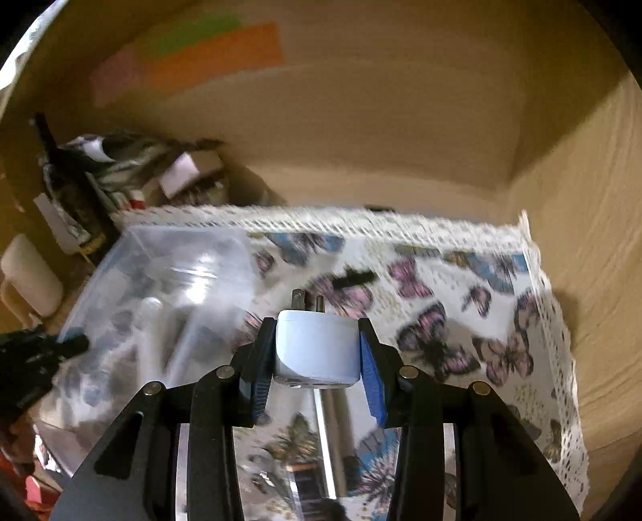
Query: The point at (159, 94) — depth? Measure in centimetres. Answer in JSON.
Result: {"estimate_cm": 25.5}
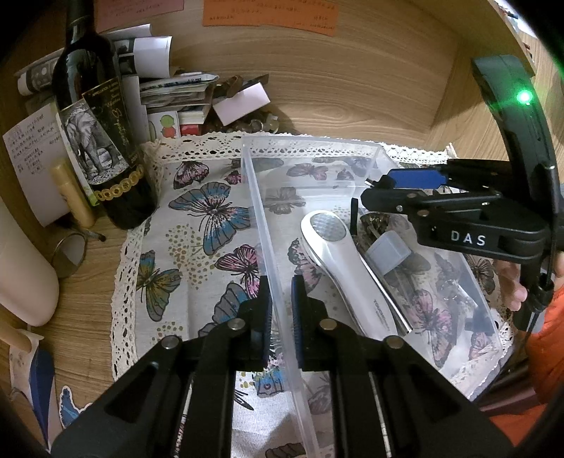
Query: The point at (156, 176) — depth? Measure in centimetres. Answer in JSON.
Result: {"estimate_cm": 24.2}
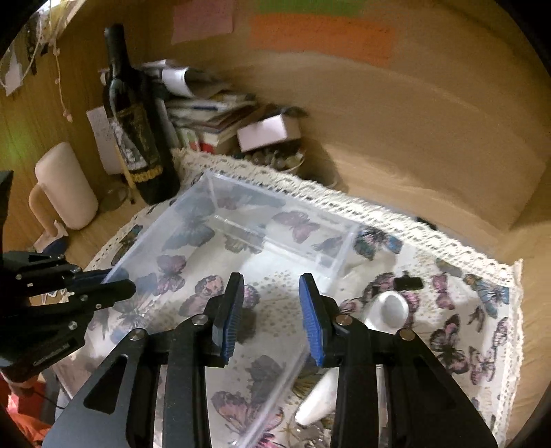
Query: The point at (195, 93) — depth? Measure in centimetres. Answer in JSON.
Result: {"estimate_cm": 25.4}
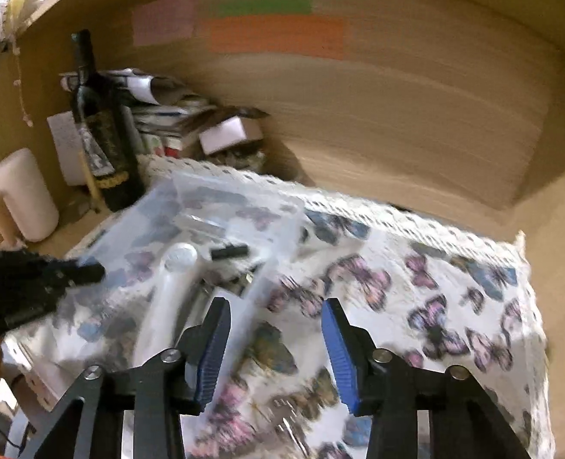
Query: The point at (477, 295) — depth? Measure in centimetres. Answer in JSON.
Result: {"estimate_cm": 25.6}
